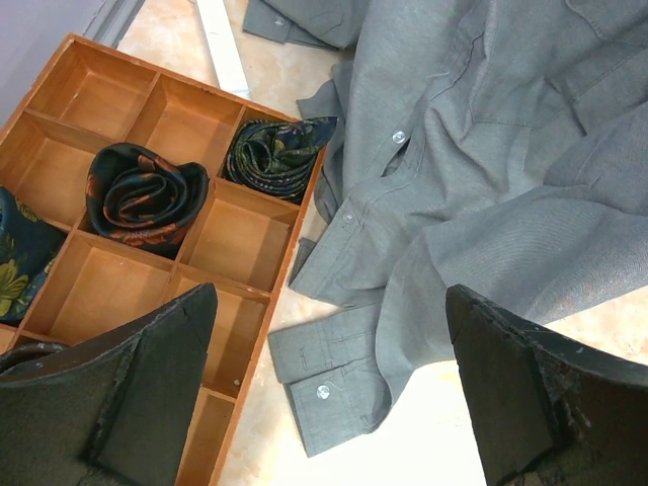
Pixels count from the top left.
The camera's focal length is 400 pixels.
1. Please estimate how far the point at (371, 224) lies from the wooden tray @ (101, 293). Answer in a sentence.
The real-world distance between the point at (371, 224) and the wooden tray @ (101, 293) is approximately 245 millimeters.
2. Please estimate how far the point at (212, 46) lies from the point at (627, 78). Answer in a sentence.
The real-world distance between the point at (212, 46) and the point at (627, 78) is approximately 379 millimeters.
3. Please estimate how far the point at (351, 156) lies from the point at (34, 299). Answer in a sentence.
The real-world distance between the point at (351, 156) and the point at (34, 299) is approximately 279 millimeters.
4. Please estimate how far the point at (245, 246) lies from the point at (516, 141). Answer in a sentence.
The real-world distance between the point at (245, 246) and the point at (516, 141) is approximately 257 millimeters.
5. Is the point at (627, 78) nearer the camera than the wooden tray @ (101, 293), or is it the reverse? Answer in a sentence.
Between the point at (627, 78) and the wooden tray @ (101, 293), the one closer to the camera is the point at (627, 78).
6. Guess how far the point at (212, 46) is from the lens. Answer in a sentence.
The estimated depth of the point at (212, 46) from the camera is 425 millimeters.
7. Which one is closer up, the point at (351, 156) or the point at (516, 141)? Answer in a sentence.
Of the point at (351, 156) and the point at (516, 141), nearest the camera position is the point at (516, 141).
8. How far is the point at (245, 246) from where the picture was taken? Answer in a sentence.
The point at (245, 246) has a depth from the camera of 386 millimeters.
